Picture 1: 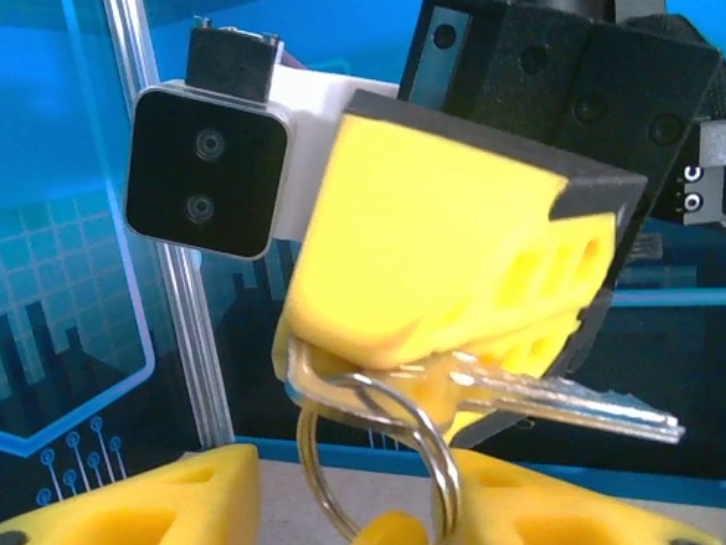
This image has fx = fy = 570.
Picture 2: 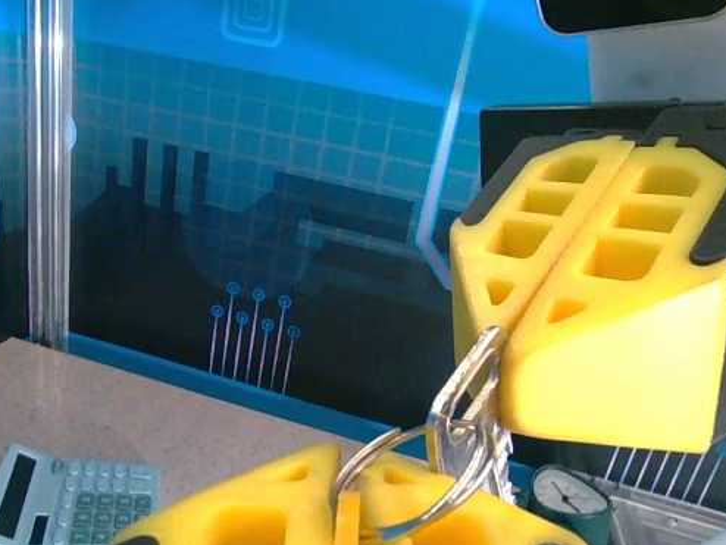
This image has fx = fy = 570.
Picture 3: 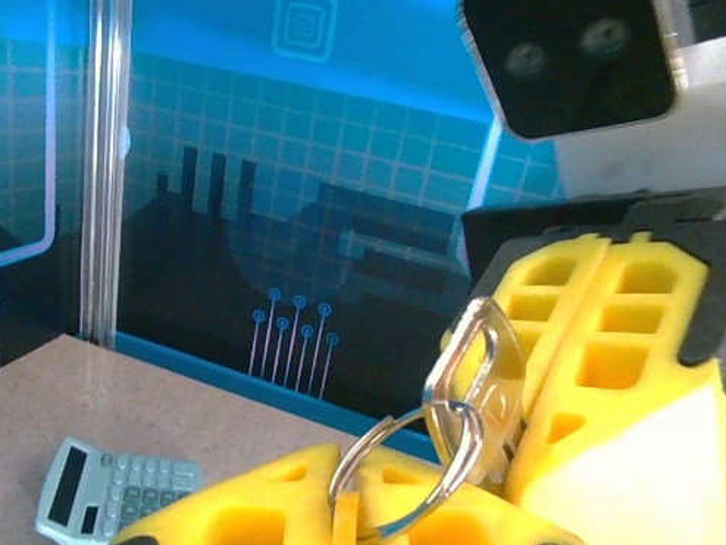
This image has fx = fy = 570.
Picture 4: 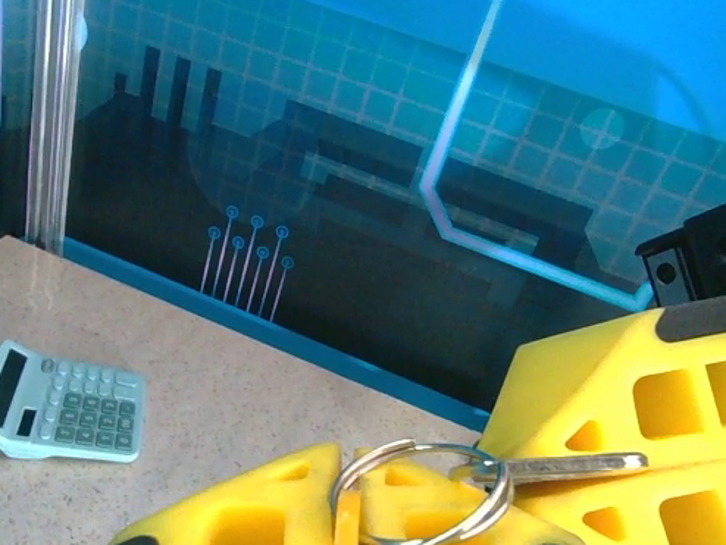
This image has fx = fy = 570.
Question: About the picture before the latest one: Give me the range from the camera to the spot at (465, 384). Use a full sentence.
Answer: The spot at (465, 384) appears at a camera distance of 10.4 centimetres.

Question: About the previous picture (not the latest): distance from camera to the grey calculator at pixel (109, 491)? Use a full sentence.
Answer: From the lens, the grey calculator at pixel (109, 491) is about 53.1 centimetres away.

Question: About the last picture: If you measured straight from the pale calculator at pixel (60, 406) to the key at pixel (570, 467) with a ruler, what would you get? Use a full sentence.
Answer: The distance from the pale calculator at pixel (60, 406) to the key at pixel (570, 467) is 54.0 centimetres.

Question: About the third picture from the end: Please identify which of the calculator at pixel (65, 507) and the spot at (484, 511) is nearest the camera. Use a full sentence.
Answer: From the camera's viewpoint, the closer of the calculator at pixel (65, 507) and the spot at (484, 511) is the spot at (484, 511).

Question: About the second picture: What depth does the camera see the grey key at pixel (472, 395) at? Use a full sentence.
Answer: Looking through the camera, the grey key at pixel (472, 395) is about 9.1 centimetres away.

